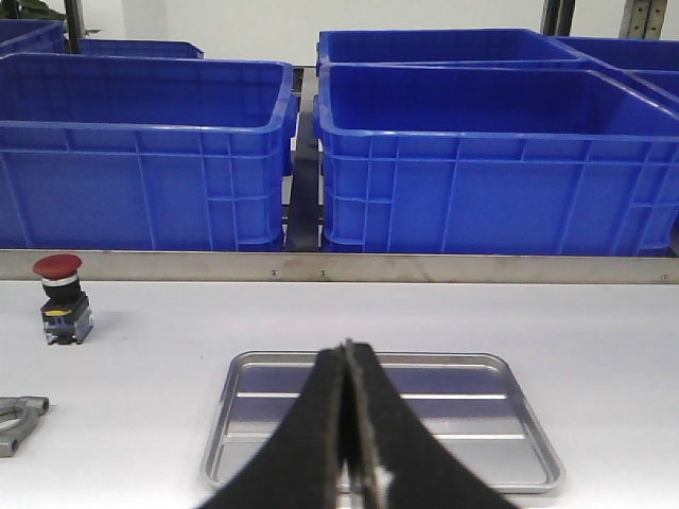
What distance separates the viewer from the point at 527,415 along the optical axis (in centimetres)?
39.8

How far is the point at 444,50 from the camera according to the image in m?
1.080

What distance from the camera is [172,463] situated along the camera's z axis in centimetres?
35.4

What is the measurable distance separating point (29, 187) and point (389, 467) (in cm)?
59.4

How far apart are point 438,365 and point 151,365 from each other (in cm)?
25.0

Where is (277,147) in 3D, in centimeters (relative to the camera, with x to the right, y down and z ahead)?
(-6.3, -10.1, 55.9)

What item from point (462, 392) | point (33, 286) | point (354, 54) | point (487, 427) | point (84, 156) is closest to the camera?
point (487, 427)

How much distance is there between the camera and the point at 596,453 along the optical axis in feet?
1.224

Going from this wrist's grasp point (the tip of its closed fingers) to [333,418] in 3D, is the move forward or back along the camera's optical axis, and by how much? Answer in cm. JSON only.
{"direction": "back", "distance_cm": 3.3}

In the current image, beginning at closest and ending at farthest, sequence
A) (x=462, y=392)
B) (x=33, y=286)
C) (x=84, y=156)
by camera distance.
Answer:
(x=462, y=392)
(x=84, y=156)
(x=33, y=286)

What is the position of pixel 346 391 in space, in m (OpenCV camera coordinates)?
(0.002, 0.026, 0.092)

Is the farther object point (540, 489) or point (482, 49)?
point (482, 49)

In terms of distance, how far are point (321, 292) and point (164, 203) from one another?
0.197 metres

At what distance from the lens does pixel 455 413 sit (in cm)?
40.4

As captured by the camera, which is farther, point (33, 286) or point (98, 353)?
point (33, 286)

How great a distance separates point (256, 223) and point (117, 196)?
5.88 inches

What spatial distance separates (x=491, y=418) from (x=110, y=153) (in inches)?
17.17

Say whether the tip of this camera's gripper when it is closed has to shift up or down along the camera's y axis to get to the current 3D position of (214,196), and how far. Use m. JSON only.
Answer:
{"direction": "up", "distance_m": 0.081}

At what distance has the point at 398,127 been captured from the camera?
0.844 meters

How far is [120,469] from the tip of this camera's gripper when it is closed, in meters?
0.299

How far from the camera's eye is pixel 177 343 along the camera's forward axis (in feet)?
1.597

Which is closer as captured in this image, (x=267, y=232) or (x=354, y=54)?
(x=267, y=232)

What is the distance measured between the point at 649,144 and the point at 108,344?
568 mm

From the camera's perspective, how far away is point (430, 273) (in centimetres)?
60.7

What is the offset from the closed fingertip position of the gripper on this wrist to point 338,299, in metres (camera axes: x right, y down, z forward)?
(0.000, 0.030, 0.452)

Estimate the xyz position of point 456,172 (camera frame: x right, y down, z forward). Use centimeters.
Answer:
(12.7, -7.4, 55.5)

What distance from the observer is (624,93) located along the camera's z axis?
713mm
